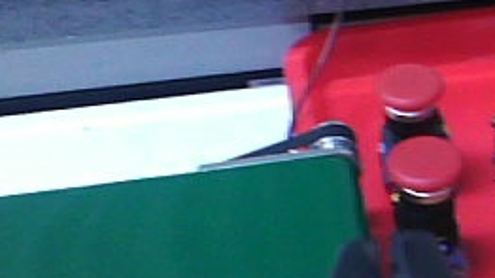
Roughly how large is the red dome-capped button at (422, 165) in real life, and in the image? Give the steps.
Actual size: about 3.5 cm
Edge pixels: (388, 165), (461, 165)
Size in the image = 461 - 388 = 73 px
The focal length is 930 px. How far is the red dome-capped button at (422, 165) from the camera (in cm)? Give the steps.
Distance = focal length * actual size / size in the image = 930 * 3.5 / 73 = 44.6 cm
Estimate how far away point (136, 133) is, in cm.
60.2
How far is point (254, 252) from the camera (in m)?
0.413
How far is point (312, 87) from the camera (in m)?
0.583
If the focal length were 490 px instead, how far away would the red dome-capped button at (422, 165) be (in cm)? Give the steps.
Distance = focal length * actual size / size in the image = 490 * 3.5 / 73 = 23.5 cm
